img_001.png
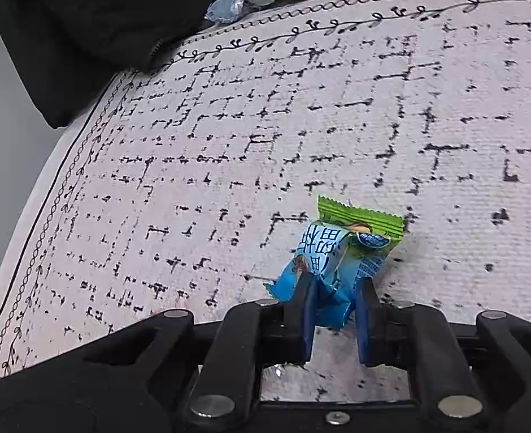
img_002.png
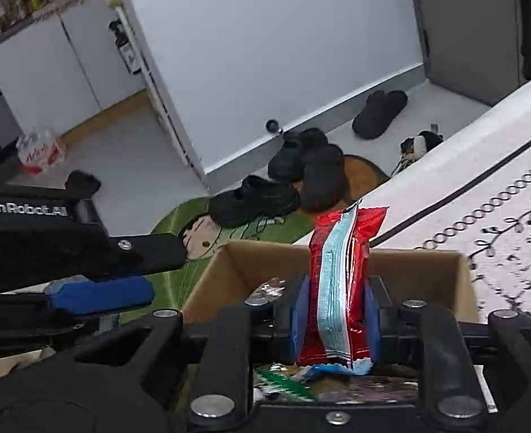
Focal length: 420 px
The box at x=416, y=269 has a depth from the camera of 21.0 cm.
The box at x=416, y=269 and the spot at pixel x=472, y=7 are 121.2 cm apart.
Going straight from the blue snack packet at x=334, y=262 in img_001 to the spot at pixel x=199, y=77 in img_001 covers 29.4 cm.
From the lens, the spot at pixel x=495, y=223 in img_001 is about 16.1 cm away.
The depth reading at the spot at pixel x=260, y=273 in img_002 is 27.3 cm.
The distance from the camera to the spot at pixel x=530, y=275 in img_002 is 25.6 cm.
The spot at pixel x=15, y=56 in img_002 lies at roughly 186.6 cm from the camera.
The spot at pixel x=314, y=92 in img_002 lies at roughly 133.1 cm from the camera.
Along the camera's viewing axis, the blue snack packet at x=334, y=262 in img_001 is 13.6 cm out.
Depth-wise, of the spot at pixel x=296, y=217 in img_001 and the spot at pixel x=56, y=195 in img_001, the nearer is the spot at pixel x=296, y=217 in img_001.
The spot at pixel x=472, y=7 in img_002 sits 106.5 cm from the camera.
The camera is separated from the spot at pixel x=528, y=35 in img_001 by 19.4 cm.
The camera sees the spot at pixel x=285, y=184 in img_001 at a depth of 25.1 cm.
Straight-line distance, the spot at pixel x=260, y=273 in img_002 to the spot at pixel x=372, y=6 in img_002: 127.0 cm.
